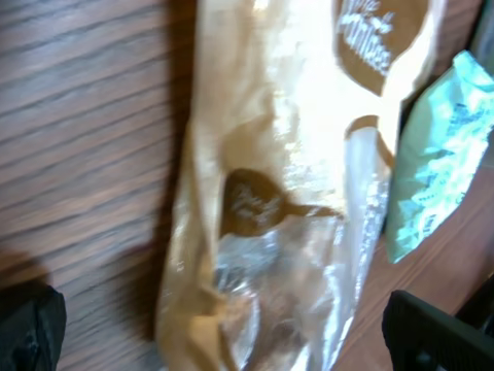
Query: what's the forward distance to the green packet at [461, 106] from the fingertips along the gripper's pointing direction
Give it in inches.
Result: 3.5
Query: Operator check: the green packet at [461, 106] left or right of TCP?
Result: right
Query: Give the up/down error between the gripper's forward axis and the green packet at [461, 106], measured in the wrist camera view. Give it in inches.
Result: 1.4 up
